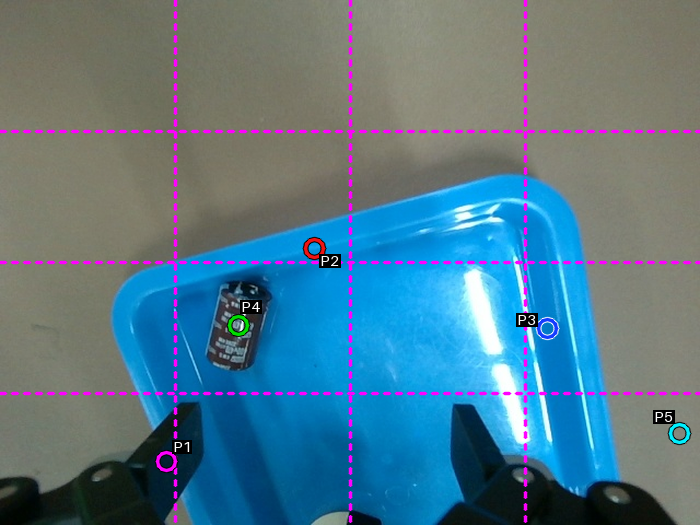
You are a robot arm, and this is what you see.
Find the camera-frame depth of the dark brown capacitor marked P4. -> 0.238 m
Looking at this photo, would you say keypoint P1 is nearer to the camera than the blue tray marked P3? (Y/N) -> Y
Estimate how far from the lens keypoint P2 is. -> 0.224 m
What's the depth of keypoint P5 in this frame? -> 0.260 m
